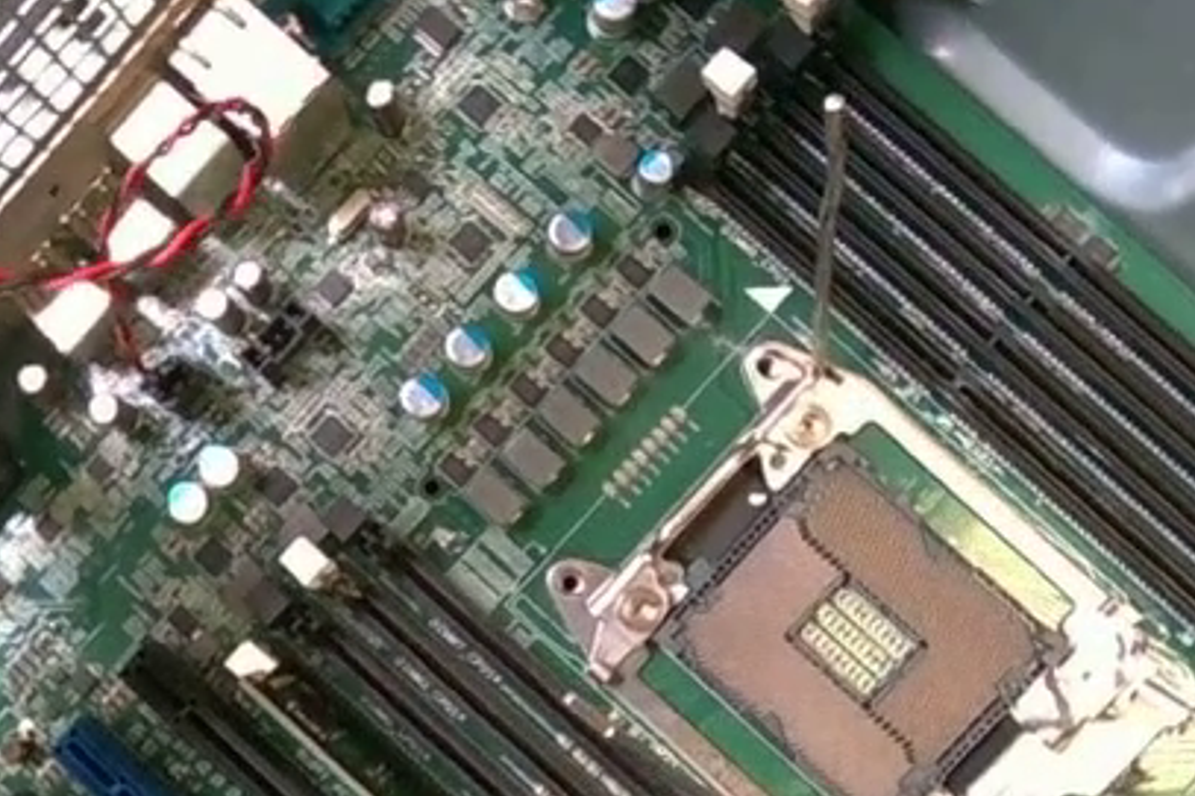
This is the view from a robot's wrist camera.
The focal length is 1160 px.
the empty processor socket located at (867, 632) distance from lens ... 0.221 metres
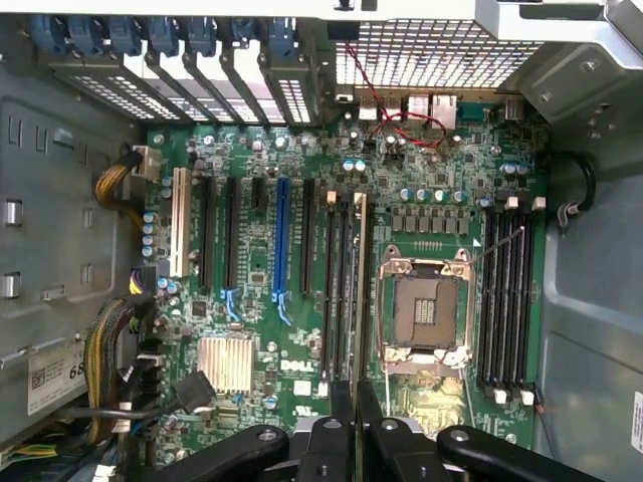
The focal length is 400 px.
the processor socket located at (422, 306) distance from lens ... 0.315 metres
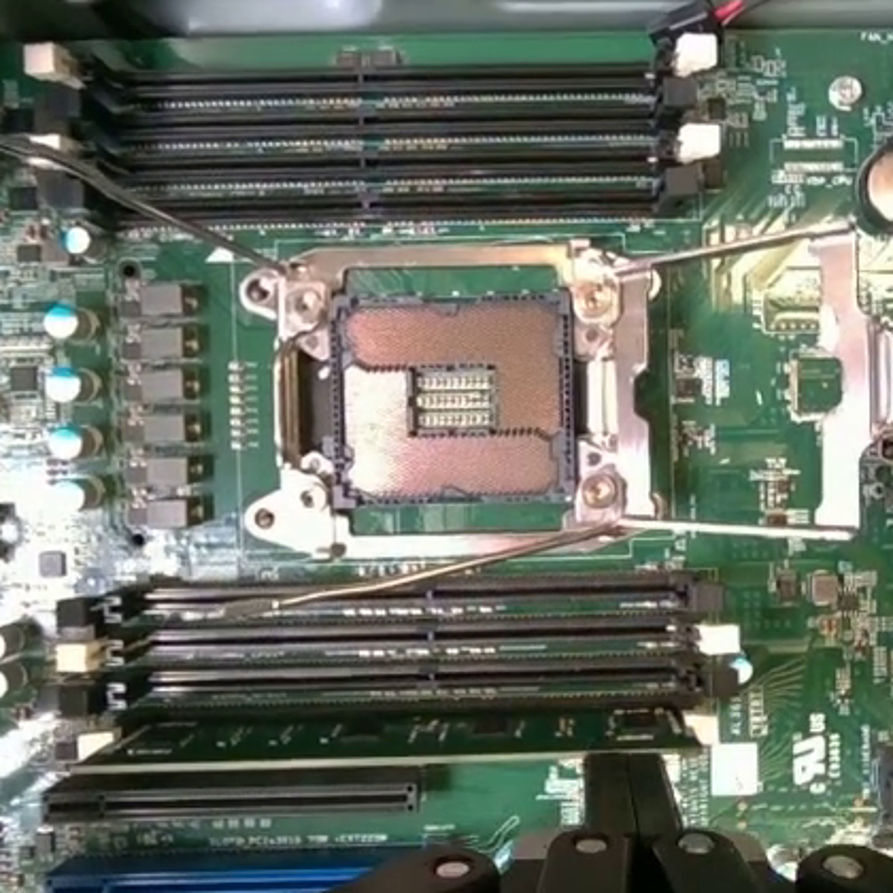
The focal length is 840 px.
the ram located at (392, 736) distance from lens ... 0.190 metres
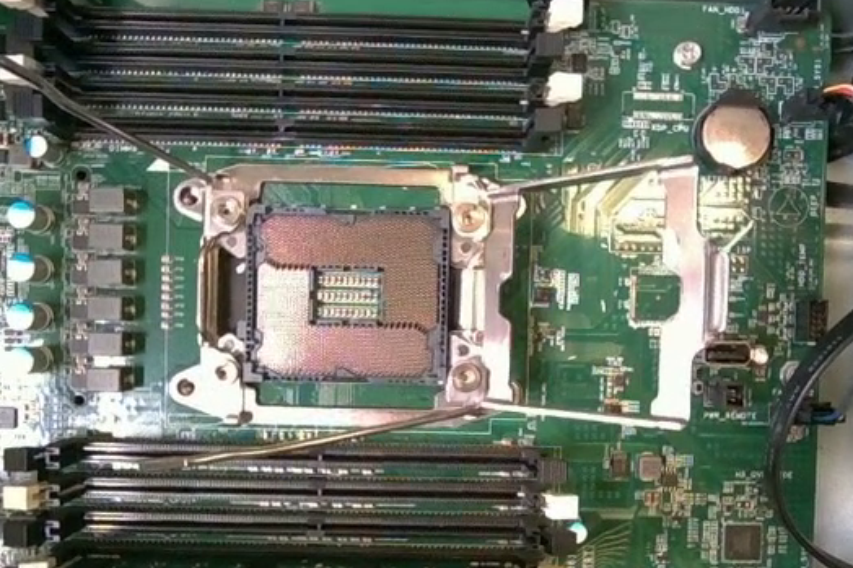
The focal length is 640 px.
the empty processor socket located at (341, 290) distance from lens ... 0.189 metres
